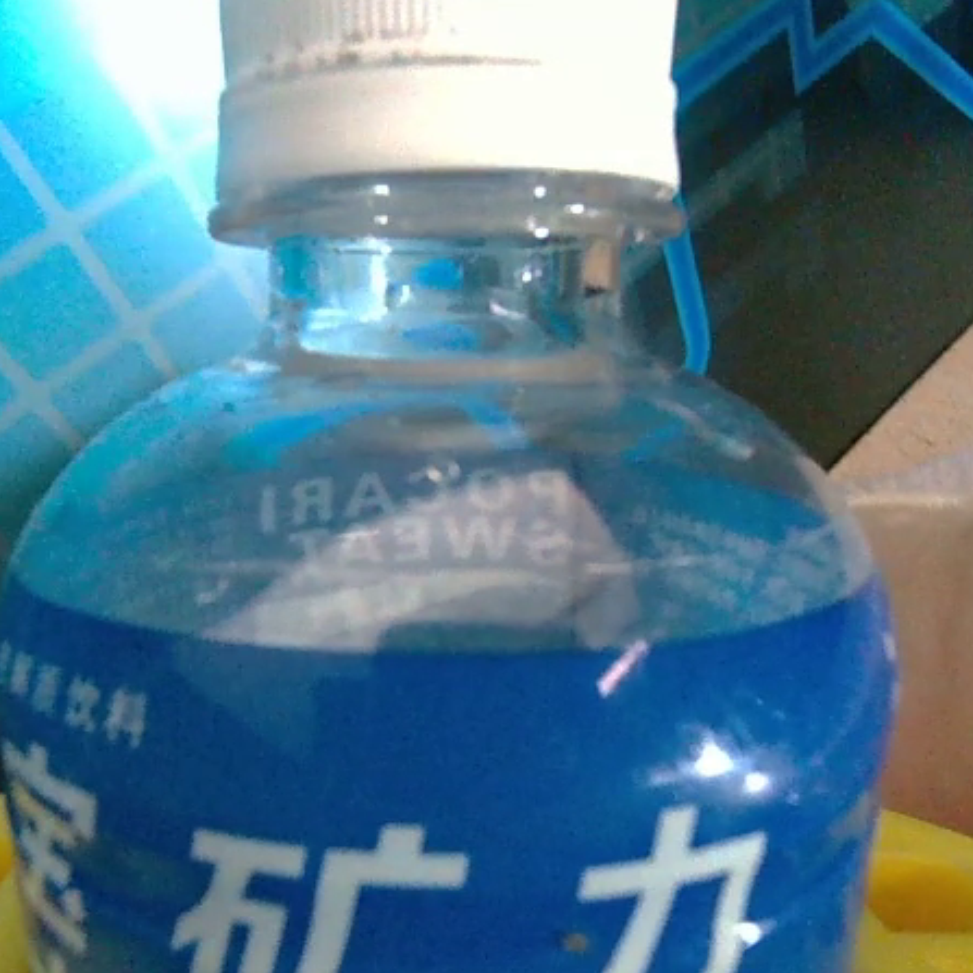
distance, fingertips to the ribbed white cap near (449,75):
7.2 cm
